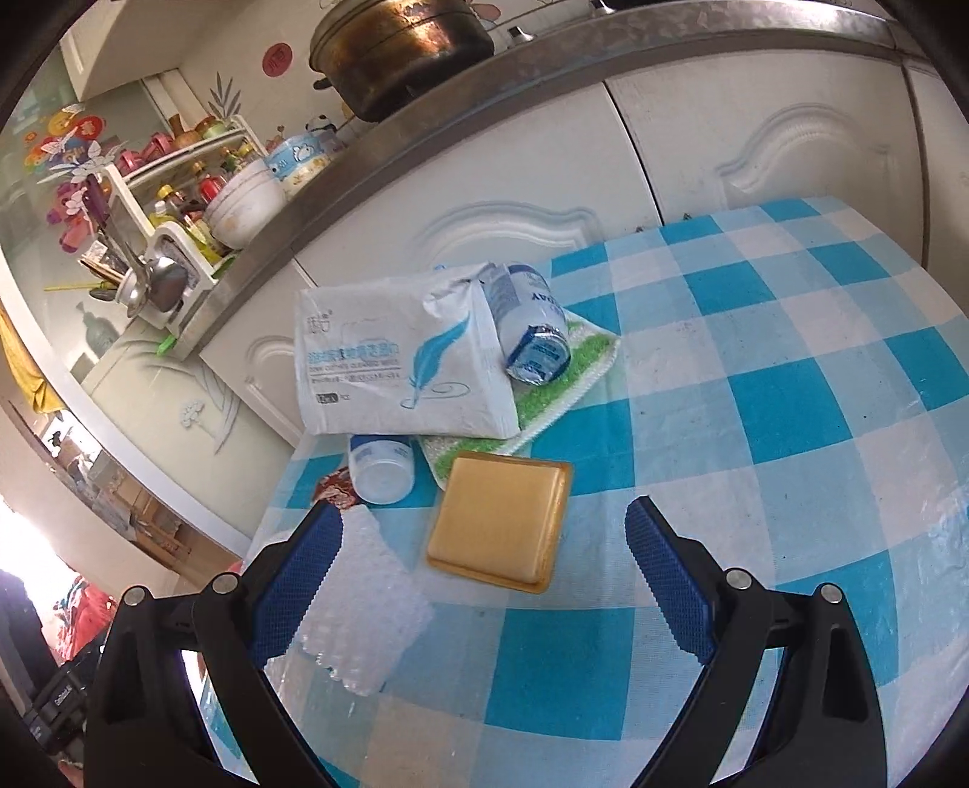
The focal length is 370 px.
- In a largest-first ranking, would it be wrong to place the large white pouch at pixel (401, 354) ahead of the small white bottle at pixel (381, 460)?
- No
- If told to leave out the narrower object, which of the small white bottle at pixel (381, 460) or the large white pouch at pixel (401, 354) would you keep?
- The large white pouch
